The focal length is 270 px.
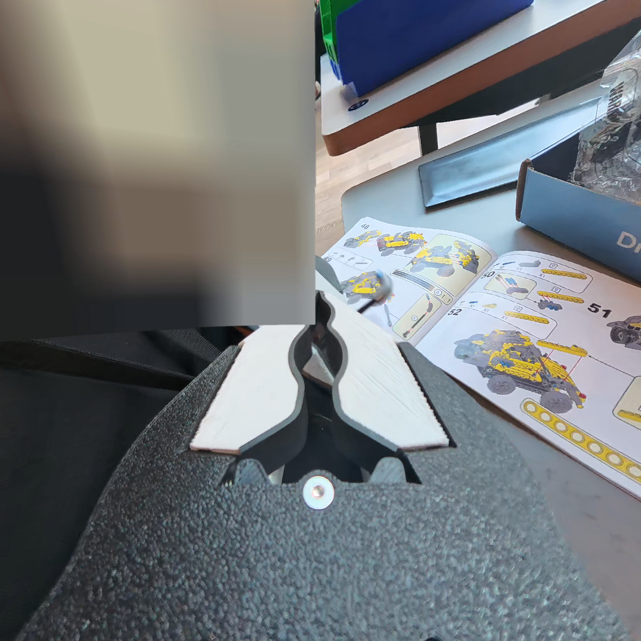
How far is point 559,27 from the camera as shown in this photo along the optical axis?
1.034 ft

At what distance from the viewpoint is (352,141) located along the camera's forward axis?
1.329ft

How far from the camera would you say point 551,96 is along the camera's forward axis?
39.5 cm

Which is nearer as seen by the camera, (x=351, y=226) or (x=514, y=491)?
(x=514, y=491)

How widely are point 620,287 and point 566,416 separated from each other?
10.4cm

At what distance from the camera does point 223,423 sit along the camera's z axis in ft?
0.23

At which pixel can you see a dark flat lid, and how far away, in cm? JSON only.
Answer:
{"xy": [485, 173], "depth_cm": 31.3}

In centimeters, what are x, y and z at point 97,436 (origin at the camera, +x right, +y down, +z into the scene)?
(-13.2, 6.9, 15.9)

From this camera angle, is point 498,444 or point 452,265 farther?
point 452,265

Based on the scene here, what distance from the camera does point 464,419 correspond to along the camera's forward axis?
7.1 centimetres

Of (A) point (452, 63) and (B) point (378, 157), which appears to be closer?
(A) point (452, 63)

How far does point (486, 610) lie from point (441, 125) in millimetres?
2295

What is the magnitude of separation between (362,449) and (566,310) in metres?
0.21

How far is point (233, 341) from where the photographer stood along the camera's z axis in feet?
0.94

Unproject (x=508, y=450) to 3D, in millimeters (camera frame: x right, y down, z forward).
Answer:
(44, 31, 63)

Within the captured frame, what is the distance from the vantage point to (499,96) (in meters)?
0.38

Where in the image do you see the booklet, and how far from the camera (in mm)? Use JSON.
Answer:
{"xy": [520, 329], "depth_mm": 193}

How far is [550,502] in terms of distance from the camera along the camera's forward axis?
14.6 centimetres

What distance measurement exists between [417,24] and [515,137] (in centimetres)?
23.4
